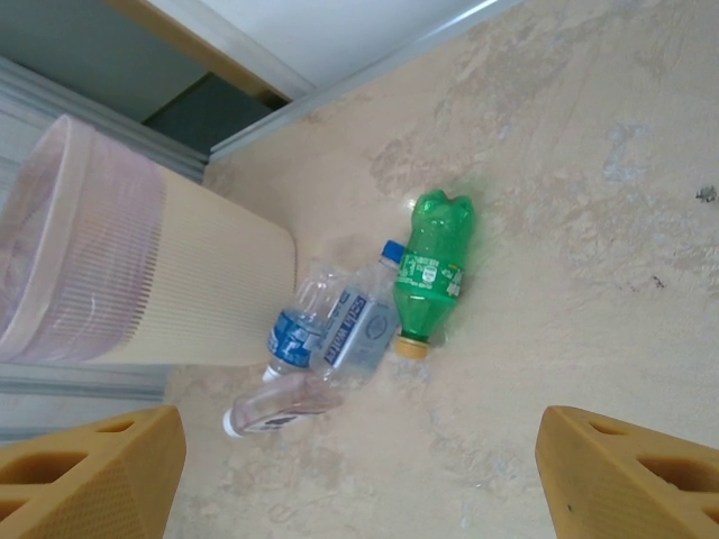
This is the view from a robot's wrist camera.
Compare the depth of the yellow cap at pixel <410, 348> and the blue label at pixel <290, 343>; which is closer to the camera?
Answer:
yellow cap
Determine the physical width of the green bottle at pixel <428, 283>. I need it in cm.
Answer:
5.7
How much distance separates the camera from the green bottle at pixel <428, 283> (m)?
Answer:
0.398
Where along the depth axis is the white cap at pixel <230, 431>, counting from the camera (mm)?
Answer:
543
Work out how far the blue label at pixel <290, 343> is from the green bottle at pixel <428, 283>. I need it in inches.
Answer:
7.3
